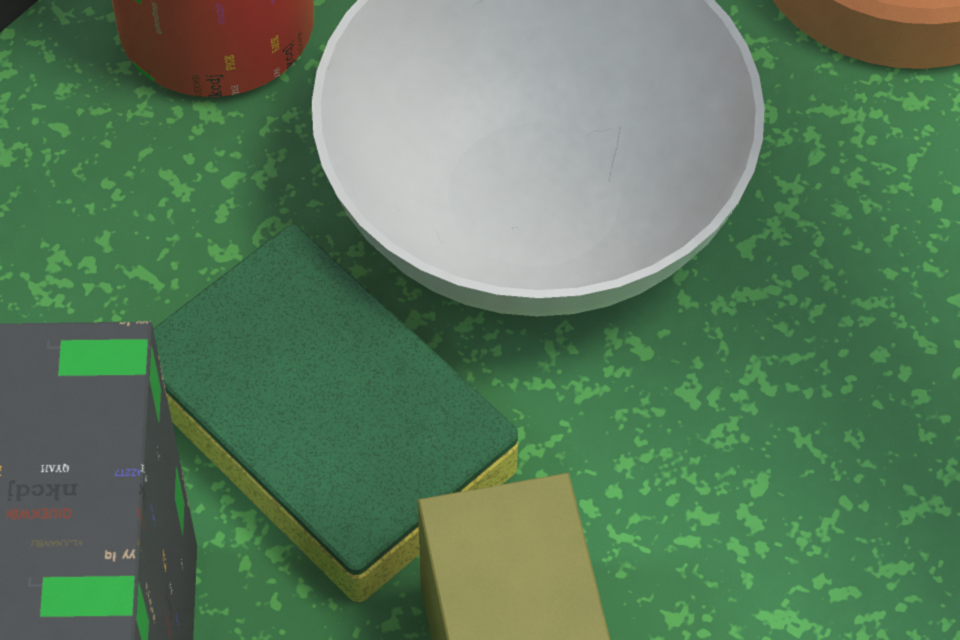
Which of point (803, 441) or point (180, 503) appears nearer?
point (180, 503)

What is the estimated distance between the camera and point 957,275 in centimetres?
91.2

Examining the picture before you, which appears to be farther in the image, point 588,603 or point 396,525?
point 396,525

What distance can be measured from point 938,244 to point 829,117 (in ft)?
0.215

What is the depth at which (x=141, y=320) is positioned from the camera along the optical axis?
90.0 cm

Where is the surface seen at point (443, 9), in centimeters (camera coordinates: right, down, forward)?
(-1.3, -11.2, 92.7)

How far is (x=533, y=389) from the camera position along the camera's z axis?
887mm

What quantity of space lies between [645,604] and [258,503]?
5.23 inches

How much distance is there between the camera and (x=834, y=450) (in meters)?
0.875

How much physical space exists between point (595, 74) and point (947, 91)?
0.132 meters

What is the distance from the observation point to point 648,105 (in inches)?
36.65

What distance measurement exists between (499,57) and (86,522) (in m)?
0.308

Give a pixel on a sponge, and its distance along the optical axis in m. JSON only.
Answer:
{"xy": [326, 409], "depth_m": 0.851}

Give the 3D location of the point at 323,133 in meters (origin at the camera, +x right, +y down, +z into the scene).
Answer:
(-0.053, -0.063, 0.873)

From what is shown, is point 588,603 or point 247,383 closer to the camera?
point 588,603

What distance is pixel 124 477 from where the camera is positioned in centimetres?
70.4

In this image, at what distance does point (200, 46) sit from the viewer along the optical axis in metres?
0.917

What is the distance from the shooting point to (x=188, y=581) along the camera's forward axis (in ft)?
2.703
